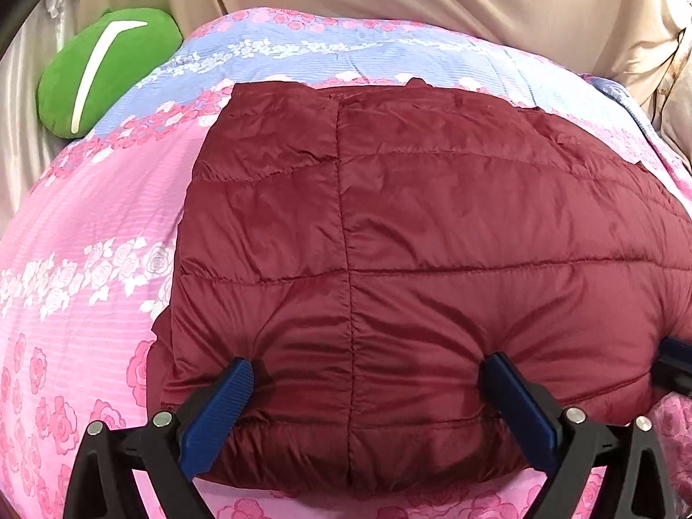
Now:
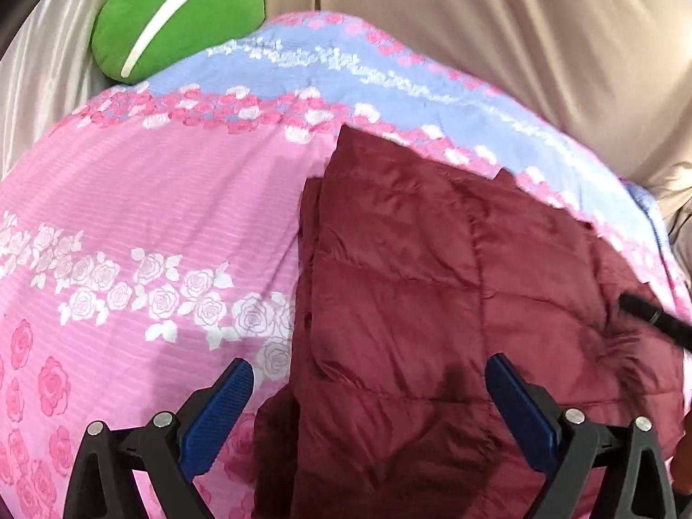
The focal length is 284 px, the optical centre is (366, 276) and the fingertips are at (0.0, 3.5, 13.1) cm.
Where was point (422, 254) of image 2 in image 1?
[282, 151]
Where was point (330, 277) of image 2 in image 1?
[193, 195]
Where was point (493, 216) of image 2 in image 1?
[371, 105]
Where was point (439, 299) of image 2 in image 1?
[294, 181]
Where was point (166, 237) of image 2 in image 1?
[106, 229]
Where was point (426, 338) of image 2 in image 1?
[279, 221]
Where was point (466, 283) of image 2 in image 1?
[321, 158]
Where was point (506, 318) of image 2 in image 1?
[369, 178]
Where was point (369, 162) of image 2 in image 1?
[246, 102]
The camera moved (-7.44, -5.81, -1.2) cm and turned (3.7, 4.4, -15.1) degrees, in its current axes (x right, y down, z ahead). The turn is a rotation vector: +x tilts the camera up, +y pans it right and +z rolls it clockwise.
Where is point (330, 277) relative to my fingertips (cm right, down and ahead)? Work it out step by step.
In image 1: (193, 195)
Lens distortion: too large to triangulate
Depth by eye ≈ 13.8 cm
Right of the camera = (x − centre x) × depth ÷ focal length = (330 − 366) × 13.8 ÷ 284 = -1.7 cm
Down from the camera = (y − centre y) × depth ÷ focal length = (277 − 276) × 13.8 ÷ 284 = 0.0 cm
From the fingertips = (right, down, depth) − fingertips = (-1.7, 0.0, 13.8) − (0.0, 3.5, 13.1) = (-1.7, -3.5, 0.7) cm
Would the fingertips close on that exact spot? no
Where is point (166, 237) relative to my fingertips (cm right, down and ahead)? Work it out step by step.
In image 1: (106, 229)
Lens distortion: too large to triangulate
Depth by eye ≈ 15.4 cm
Right of the camera ≈ -13.4 cm
Down from the camera ≈ -2.6 cm
From the fingertips = (right, down, depth) − fingertips = (-13.4, -2.6, 15.4) − (0.0, 3.5, 13.1) = (-13.4, -6.1, 2.3) cm
Would the fingertips close on that exact spot? no
